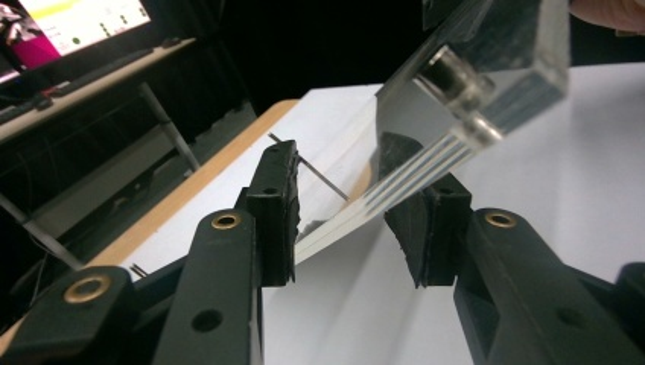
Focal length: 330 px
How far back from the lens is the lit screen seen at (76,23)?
That's 146.9 cm.
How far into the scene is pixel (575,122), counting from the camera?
35.4 cm or so.
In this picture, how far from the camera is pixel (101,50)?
About 157.6 cm.
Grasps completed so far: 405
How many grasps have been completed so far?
So far, 405 grasps have been completed.
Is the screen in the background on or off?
The screen is on and showing a bright picture.
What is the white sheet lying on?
The white sheet is lying on a table with a wood-coloured edge.
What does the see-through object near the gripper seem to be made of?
It seems to be made of clear plastic, such as acrylic.
